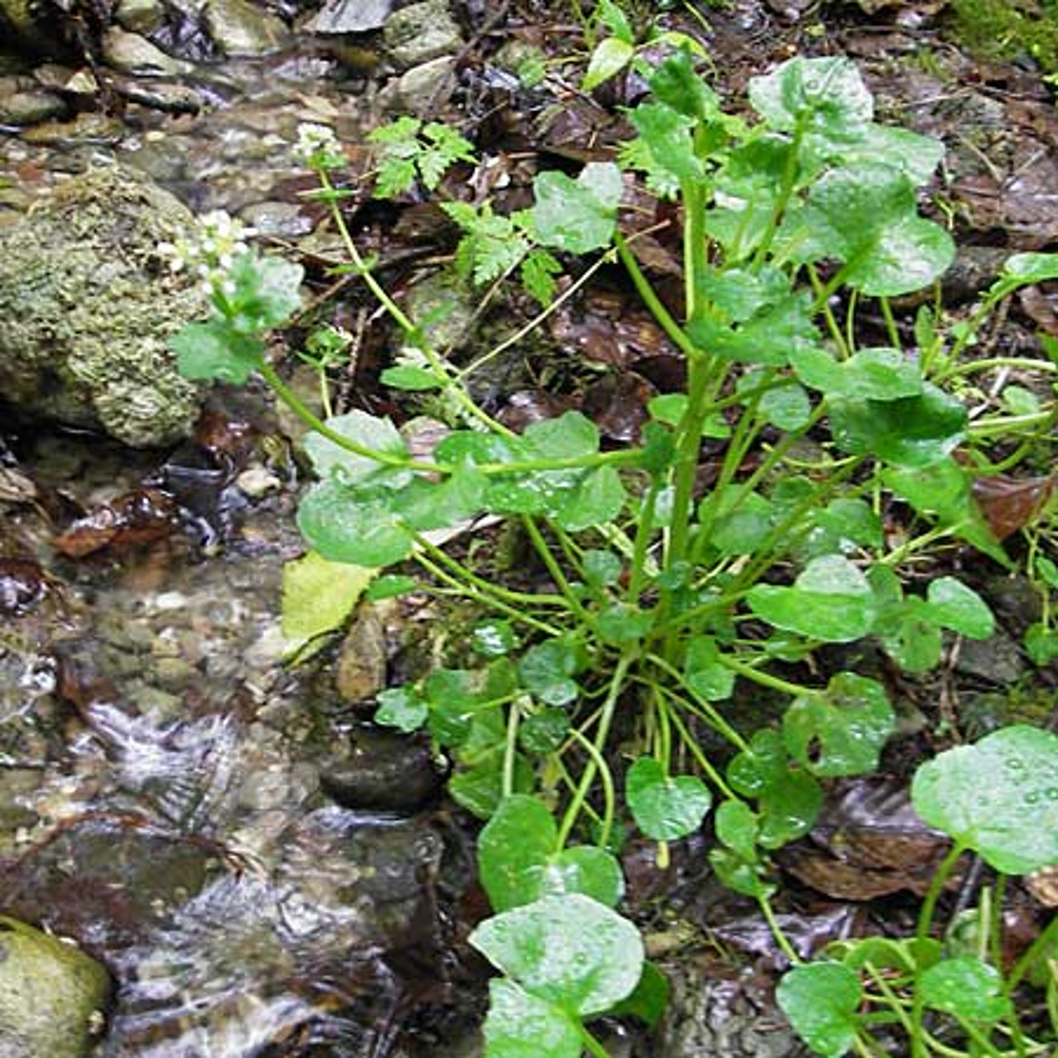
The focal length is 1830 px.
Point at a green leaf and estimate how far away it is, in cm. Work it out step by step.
Location: (565, 953)
Edge pixels: (476, 929), (640, 969)
Size in the image = sqrt((640 - 476)^2 + (969 - 929)^2) = 169 px
True size ≈ 4.0 cm
Distance = focal length * true size / size in the image = 1830 * 4.0 / 169 = 43.3 cm
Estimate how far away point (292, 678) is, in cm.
65.0
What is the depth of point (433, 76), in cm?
92.7
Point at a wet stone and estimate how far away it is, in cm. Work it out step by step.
Location: (382, 772)
Edge pixels: (320, 772), (443, 777)
Size in the image = sqrt((443 - 320)^2 + (777 - 772)^2) = 123 px
True size ≈ 4.0 cm
Distance = focal length * true size / size in the image = 1830 * 4.0 / 123 = 59.5 cm
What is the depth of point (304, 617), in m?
0.662
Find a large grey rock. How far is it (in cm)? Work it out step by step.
Location: (137, 55)
Edge pixels: (104, 41), (179, 71)
Size in the image = sqrt((179 - 104)^2 + (71 - 41)^2) = 81 px
True size ≈ 4.3 cm
Distance = focal length * true size / size in the image = 1830 * 4.3 / 81 = 97.1 cm
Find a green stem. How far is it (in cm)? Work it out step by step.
Location: (598, 746)
Edge pixels: (560, 847), (628, 654)
Size in the image = sqrt((628 - 560)^2 + (847 - 654)^2) = 205 px
True size ≈ 6.3 cm
Distance = focal length * true size / size in the image = 1830 * 6.3 / 205 = 56.2 cm
